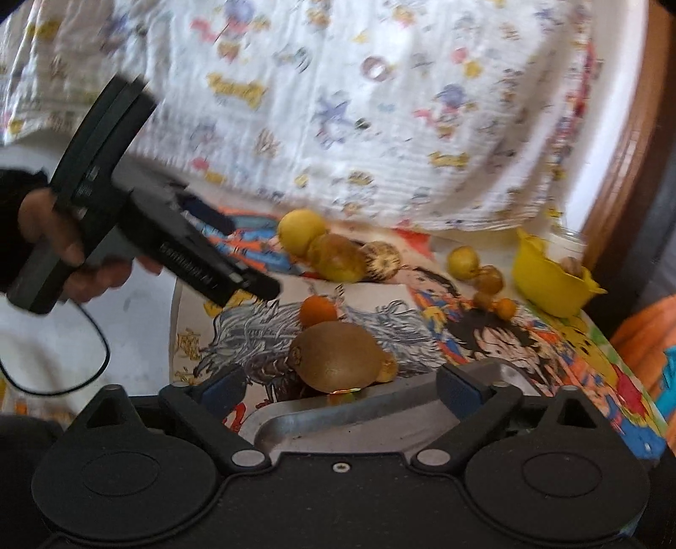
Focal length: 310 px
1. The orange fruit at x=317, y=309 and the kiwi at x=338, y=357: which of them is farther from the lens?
The orange fruit
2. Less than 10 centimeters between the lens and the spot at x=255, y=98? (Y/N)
N
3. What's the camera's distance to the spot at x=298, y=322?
26.5 centimeters
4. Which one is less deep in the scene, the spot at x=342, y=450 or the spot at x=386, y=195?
The spot at x=342, y=450
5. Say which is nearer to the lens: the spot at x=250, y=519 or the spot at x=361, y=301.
The spot at x=250, y=519
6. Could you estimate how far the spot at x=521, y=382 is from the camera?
28.7 centimeters
